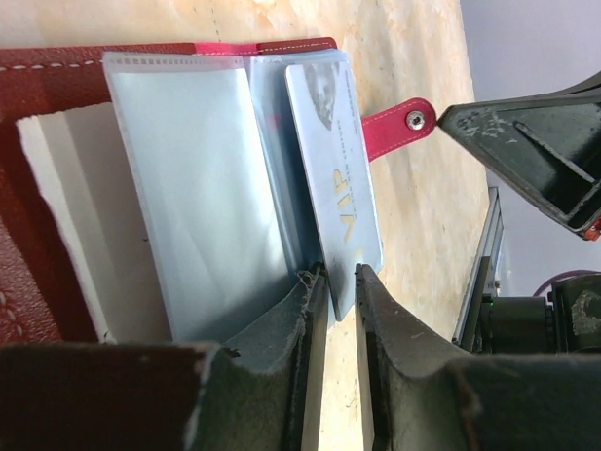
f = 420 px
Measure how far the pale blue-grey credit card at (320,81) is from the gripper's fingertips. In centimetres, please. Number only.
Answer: 6.5
